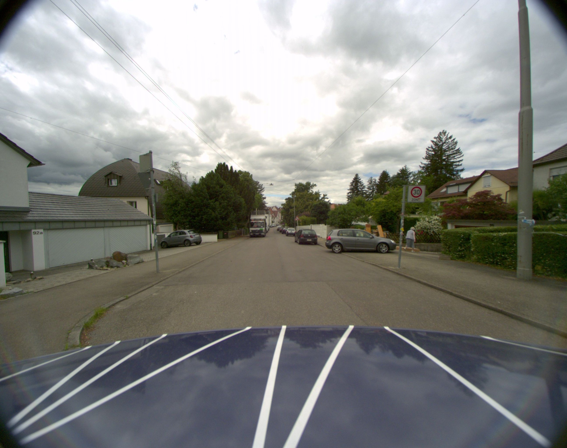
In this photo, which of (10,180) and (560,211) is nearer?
(10,180)

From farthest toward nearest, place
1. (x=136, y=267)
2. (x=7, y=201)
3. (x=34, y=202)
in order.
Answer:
(x=34, y=202), (x=7, y=201), (x=136, y=267)

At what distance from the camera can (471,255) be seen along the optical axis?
8767 millimetres

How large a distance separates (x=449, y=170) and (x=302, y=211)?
152ft

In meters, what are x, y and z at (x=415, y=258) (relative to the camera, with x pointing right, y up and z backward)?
(6.39, -1.56, -9.75)

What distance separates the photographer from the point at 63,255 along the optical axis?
1137cm

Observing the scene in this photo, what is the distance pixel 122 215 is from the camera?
15241mm

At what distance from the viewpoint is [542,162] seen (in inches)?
775

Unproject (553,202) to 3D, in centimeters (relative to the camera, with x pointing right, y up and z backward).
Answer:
(1889, 164, -1399)

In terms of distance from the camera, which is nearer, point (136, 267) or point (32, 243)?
point (136, 267)

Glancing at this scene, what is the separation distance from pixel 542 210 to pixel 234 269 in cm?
2224

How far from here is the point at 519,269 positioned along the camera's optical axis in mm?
5374

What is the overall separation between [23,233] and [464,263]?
20.8 meters

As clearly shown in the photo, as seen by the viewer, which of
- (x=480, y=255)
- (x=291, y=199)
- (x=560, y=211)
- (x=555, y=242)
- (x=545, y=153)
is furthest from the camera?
(x=291, y=199)

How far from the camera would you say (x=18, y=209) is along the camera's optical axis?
1033 centimetres

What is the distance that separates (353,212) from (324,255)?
957 cm

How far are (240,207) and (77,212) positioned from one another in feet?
48.8

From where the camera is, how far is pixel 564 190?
12.9 metres

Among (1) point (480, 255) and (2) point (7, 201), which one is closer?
(1) point (480, 255)

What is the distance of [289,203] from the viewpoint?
188 feet

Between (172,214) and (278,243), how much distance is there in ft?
44.3

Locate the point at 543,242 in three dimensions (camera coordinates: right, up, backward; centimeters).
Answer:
(720, -46, -553)

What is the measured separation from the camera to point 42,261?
1045cm
